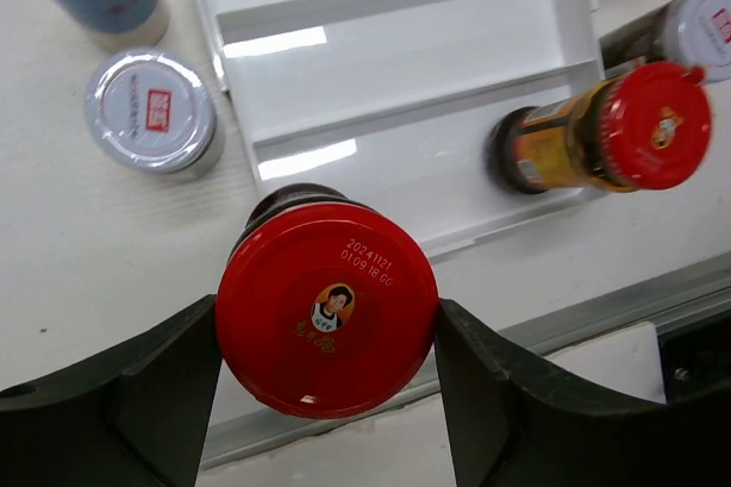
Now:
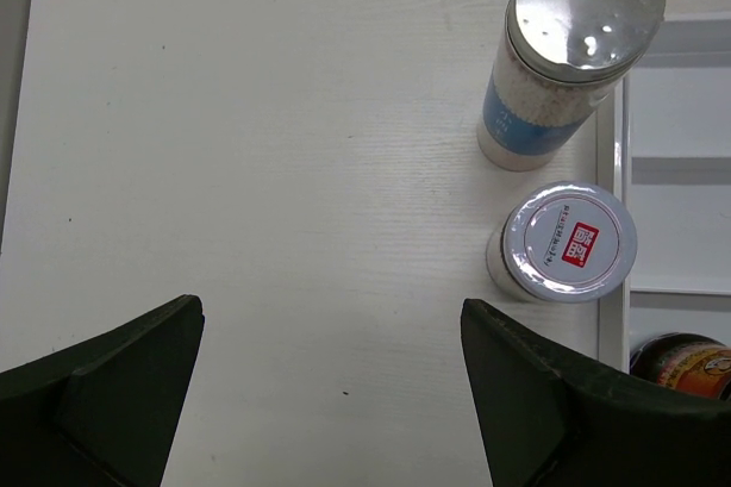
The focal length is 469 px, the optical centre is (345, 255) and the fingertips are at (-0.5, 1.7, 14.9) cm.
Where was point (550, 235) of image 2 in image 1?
[127, 109]
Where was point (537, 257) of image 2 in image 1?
[122, 135]
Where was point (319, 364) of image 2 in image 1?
[2, 313]
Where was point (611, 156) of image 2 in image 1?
[200, 17]
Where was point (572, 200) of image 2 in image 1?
[136, 68]
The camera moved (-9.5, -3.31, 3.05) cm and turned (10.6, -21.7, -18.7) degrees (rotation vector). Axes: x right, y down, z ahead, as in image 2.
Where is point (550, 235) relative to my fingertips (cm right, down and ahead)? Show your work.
In image 1: (127, 109)
Lens distortion: small
With the camera's turn undone = (127, 109) rotated by (-10.6, 21.7, 18.7) degrees = (358, 180)
Disparity in x = 358 − 550 = -192 px
Pixels from centre = 358 − 345 = 13 px
Depth = (focal length × move right − pixels from centre × move ahead) ÷ disparity = (469 × (-9.5) − 13 × 3.05) ÷ (-192) = (-4455.5 − 39.65) ÷ (-192) = -4495.15 ÷ (-192) = 23.4 cm
Right of the camera = (x − centre x) × depth ÷ focal length = (550 − 345) × 23.4 ÷ 469 = 10.2 cm
Down from the camera = (y − centre y) × depth ÷ focal length = (235 − 255) × 23.4 ÷ 469 = -1.0 cm
From the fingertips = (right, down, depth) − fingertips = (10.2, -1.0, 23.4) − (-0.5, 1.7, 14.9) = (10.7, -2.7, 8.5) cm
Is that point where the fingertips would close? no
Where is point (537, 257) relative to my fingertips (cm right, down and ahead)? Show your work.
In image 1: (122, 135)
Lens distortion: small
With the camera's turn undone = (122, 135) rotated by (-10.6, 21.7, 18.7) degrees = (346, 200)
Disparity in x = 346 − 537 = -191 px
Pixels from centre = 346 − 345 = 1 px
Depth = (focal length × move right − pixels from centre × move ahead) ÷ disparity = (469 × (-9.5) − 1 × 3.05) ÷ (-191) = (-4455.5 − 3.05) ÷ (-191) = -4458.55 ÷ (-191) = 23.3 cm
Right of the camera = (x − centre x) × depth ÷ focal length = (537 − 345) × 23.3 ÷ 469 = 9.5 cm
Down from the camera = (y − centre y) × depth ÷ focal length = (257 − 255) × 23.3 ÷ 469 = 0.1 cm
From the fingertips = (right, down, depth) − fingertips = (9.5, 0.1, 23.3) − (-0.5, 1.7, 14.9) = (10.0, -1.6, 8.4) cm
Is that point where the fingertips would close? no
